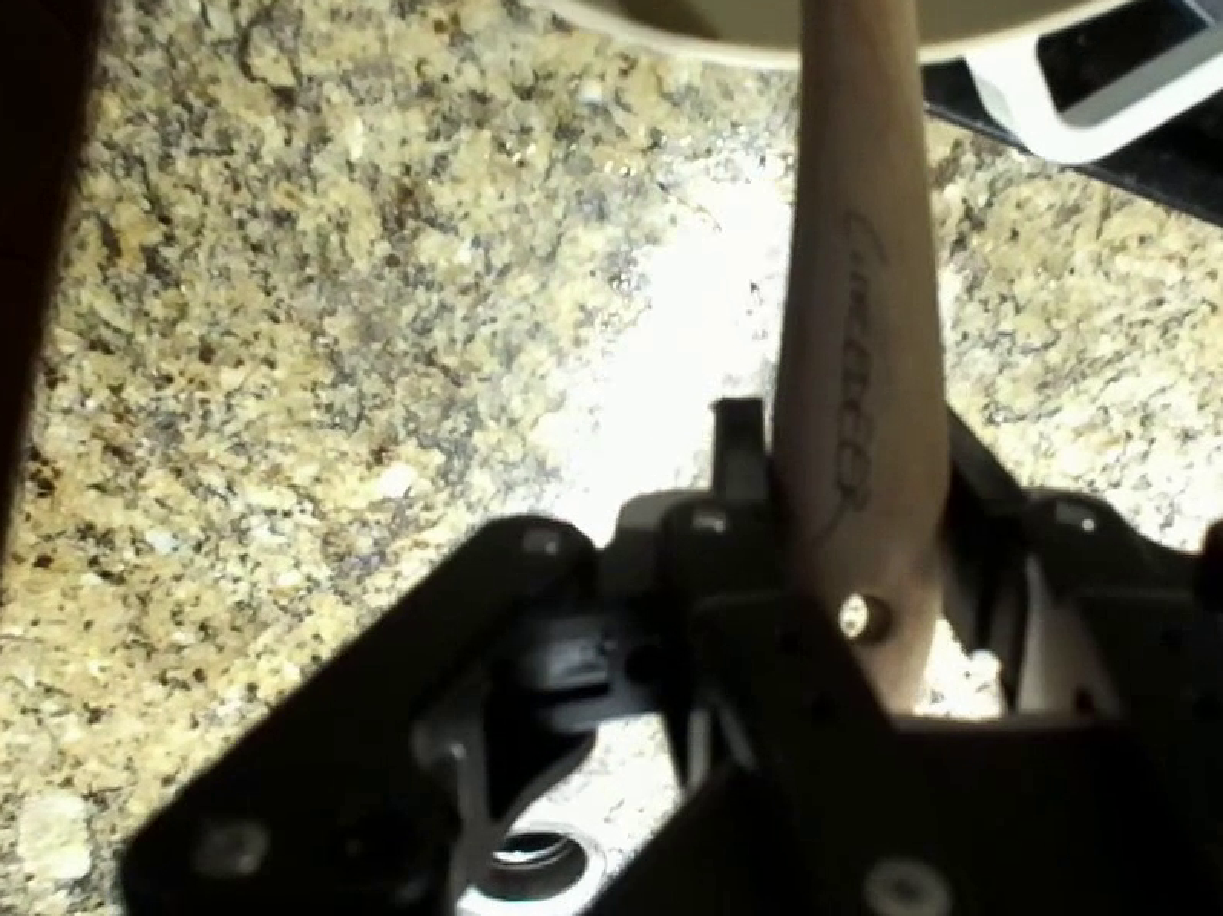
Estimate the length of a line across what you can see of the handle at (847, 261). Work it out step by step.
Actual span ≈ 1.9 cm
Edges: (791, 261), (935, 261)
Span in the image = 935 - 791 = 144 px
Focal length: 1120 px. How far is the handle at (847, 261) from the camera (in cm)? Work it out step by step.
Distance from the camera = focal length × actual span / span in the image = 1120 × 1.9 / 144 = 14.8 cm
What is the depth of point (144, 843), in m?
0.081
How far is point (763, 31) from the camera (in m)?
0.214
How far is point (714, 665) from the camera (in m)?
0.096
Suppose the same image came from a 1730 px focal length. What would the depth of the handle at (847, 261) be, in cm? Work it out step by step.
Distance from the camera = focal length × actual span / span in the image = 1730 × 1.9 / 144 = 22.8 cm
